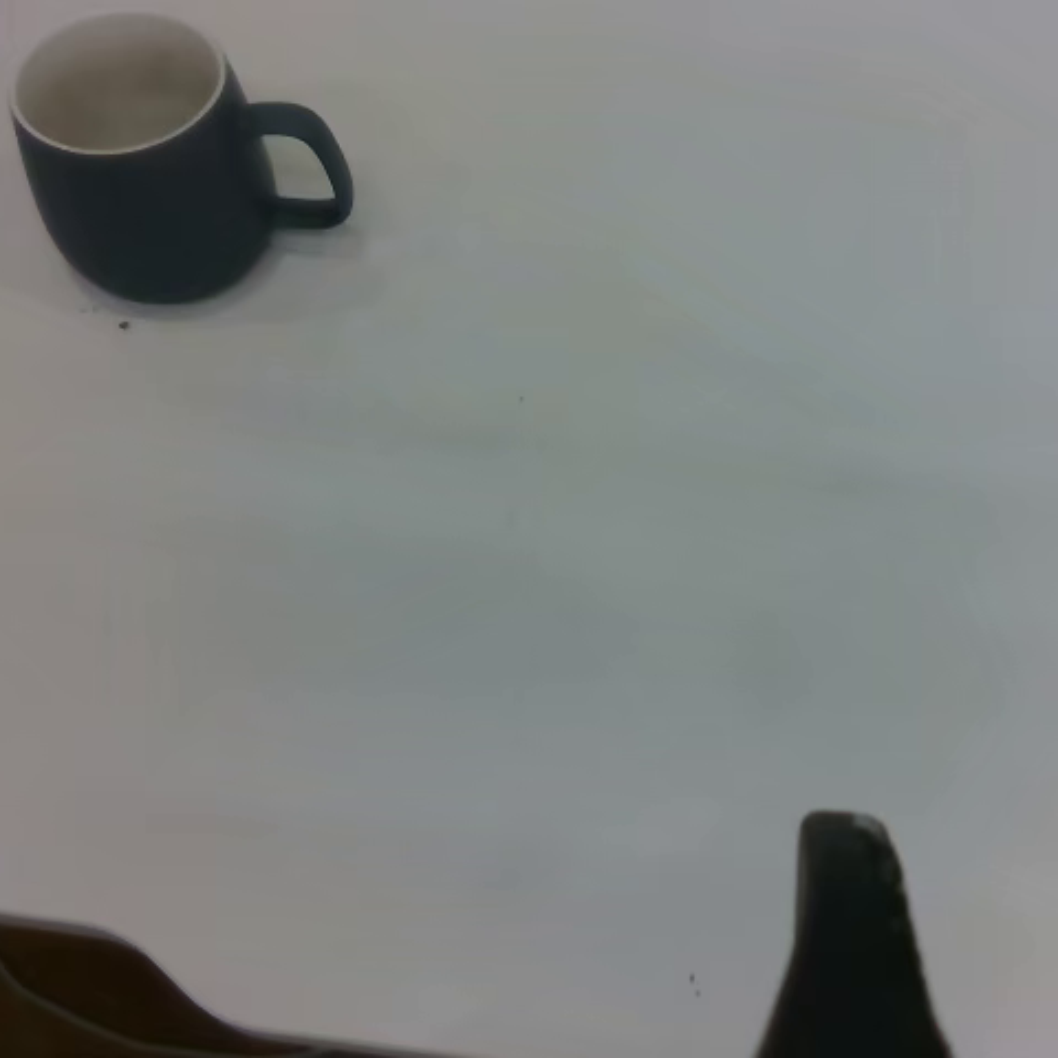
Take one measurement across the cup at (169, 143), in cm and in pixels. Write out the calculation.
True size ≈ 9.9 cm
Edges: (43, 219), (245, 99)
Apparent size = √((245 − 43)² + (219 − 99)²) = 235 px
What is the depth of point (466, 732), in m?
0.491
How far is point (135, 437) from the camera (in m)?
0.546
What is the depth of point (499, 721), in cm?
49.3
